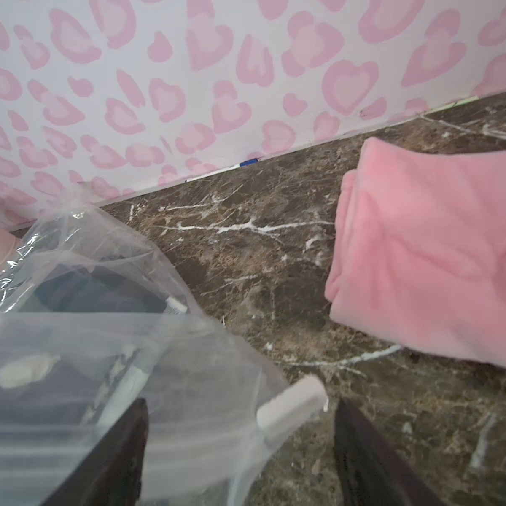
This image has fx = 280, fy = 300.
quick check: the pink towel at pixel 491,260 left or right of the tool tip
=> right
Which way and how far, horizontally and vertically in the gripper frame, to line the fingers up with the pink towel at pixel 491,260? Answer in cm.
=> 21.6 to the right and 2.6 down
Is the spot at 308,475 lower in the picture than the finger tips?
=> yes
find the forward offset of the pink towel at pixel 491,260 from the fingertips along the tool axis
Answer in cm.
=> 15.5
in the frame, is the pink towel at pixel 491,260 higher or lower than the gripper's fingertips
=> higher
